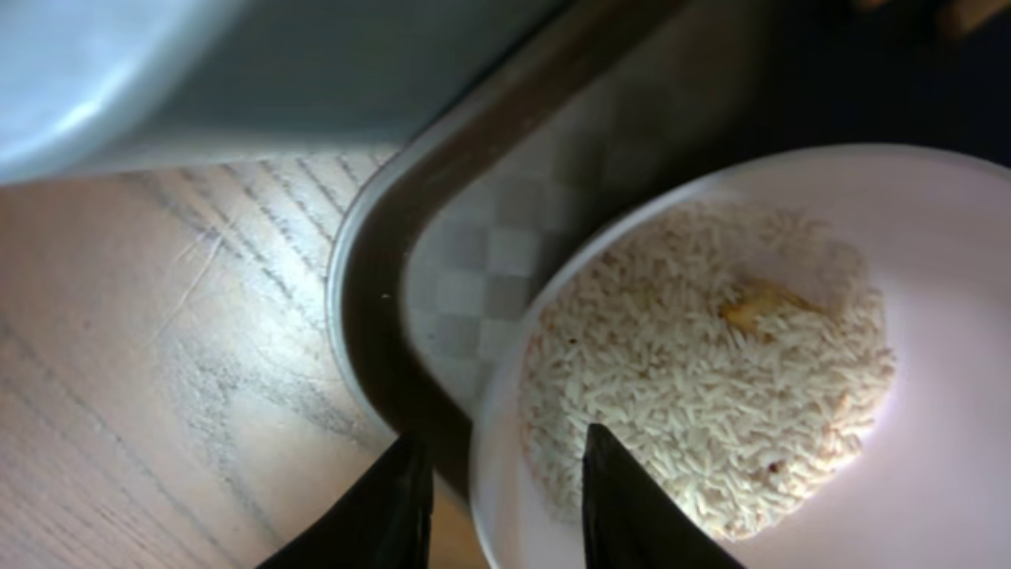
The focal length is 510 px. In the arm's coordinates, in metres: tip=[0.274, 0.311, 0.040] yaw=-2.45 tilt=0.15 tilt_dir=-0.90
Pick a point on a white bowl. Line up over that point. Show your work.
White bowl: at (910, 511)
Where the gripper would land: (500, 419)
Error right in the image ~ 0.096 m
Error up in the image ~ -0.025 m
Image right, in the arm's axes = (cos(yaw), sin(yaw)) = (cos(-2.45), sin(-2.45)) = (-0.770, -0.638)
Image up, in the arm's axes = (-sin(yaw), cos(yaw)) = (0.638, -0.770)
Move = error right * image right + error up * image up = 0.096 * (-0.770, -0.638) + (-0.025) * (0.638, -0.770) = (-0.090, -0.042) m
Goal = tip + move = (0.274, 0.311) + (-0.090, -0.042) = (0.184, 0.269) m
Length of the move = sqrt((-0.090)**2 + (-0.042)**2) = 0.099 m
Already lined up (within 0.02 m)? 0.099 >= 0.02, so no
